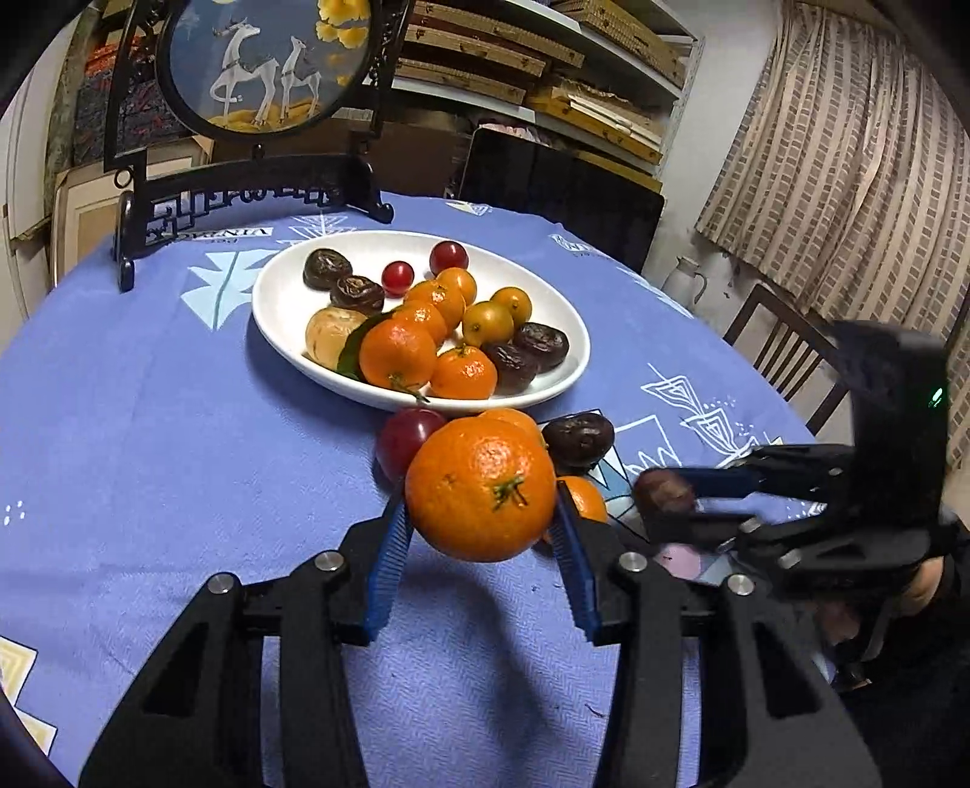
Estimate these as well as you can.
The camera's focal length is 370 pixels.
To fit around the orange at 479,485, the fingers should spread 1.7 inches.
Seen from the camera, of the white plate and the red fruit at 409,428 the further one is the white plate.
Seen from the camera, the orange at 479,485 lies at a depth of 3.7 inches.
